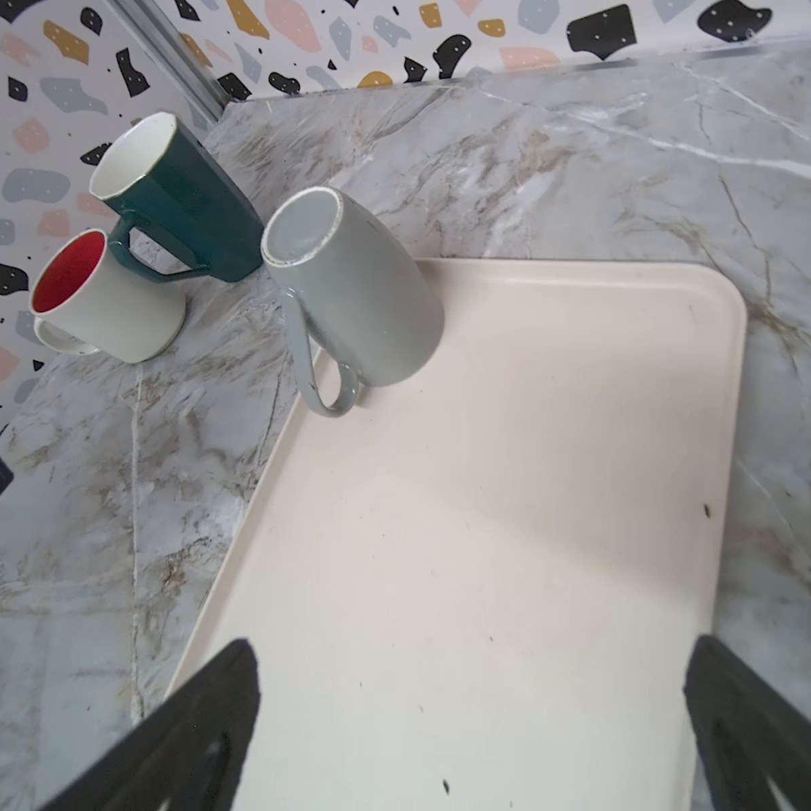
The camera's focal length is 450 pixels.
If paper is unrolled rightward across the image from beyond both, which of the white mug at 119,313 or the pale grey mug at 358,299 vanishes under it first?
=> the white mug
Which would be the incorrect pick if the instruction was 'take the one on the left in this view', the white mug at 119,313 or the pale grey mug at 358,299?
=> the pale grey mug
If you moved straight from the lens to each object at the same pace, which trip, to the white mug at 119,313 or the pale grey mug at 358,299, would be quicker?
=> the pale grey mug
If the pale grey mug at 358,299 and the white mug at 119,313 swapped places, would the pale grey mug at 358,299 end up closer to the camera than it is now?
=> no
